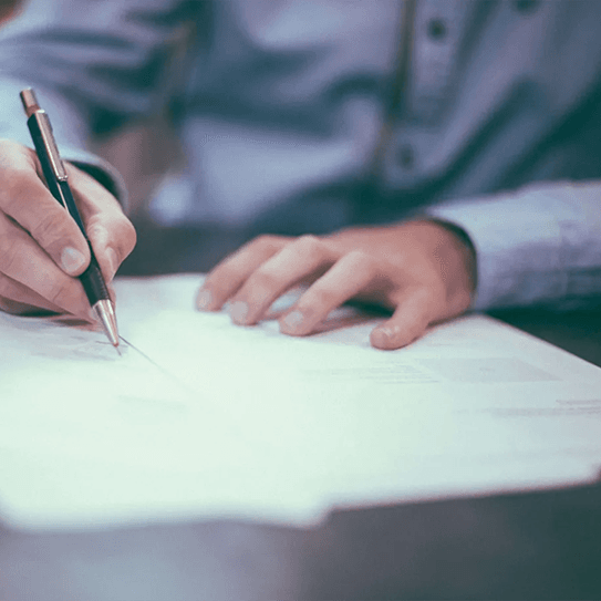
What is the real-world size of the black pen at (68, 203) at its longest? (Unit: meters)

0.128

